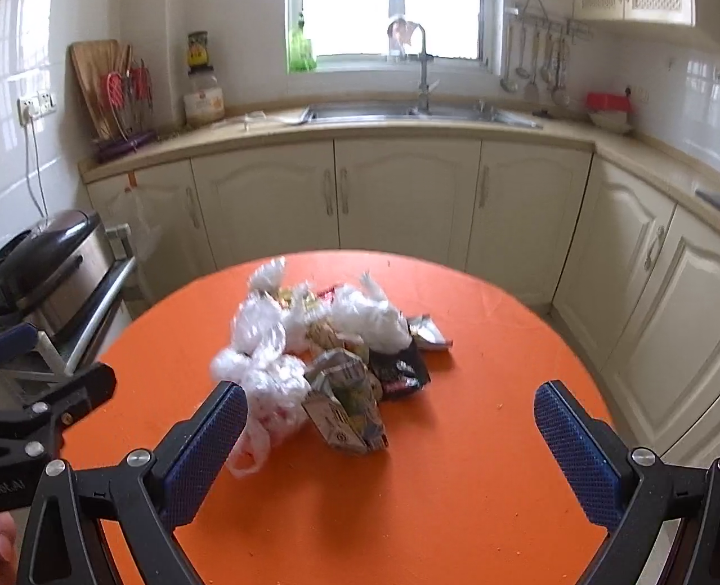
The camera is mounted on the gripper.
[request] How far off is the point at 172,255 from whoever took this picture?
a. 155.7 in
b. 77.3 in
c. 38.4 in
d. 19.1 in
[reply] c
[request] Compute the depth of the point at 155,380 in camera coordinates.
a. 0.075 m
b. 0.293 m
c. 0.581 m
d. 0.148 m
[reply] b
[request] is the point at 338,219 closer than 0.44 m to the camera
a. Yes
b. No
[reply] b
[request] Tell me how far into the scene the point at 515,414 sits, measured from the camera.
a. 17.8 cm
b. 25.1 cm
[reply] b
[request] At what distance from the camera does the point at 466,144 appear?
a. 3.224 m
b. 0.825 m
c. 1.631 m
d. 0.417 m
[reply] b
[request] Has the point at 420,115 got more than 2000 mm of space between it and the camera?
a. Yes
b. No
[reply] b
